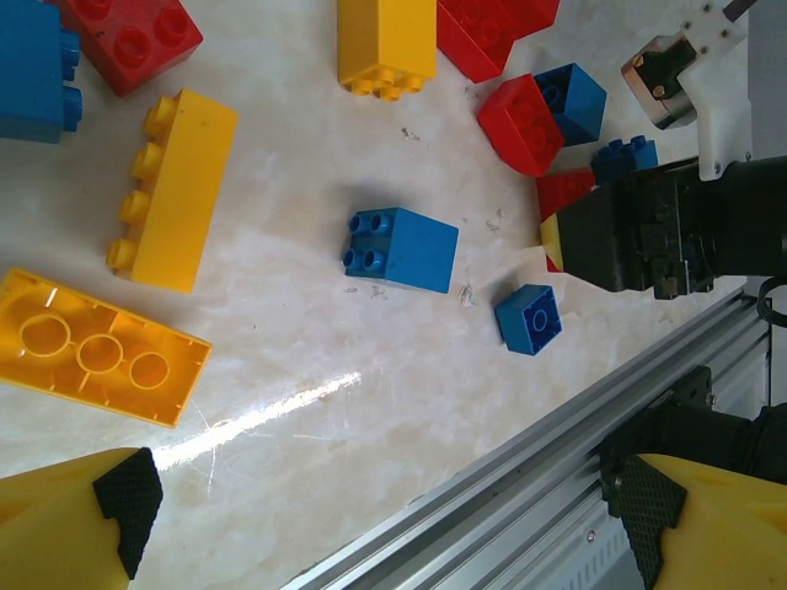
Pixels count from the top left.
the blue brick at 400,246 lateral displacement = Right: 0.5 centimeters.
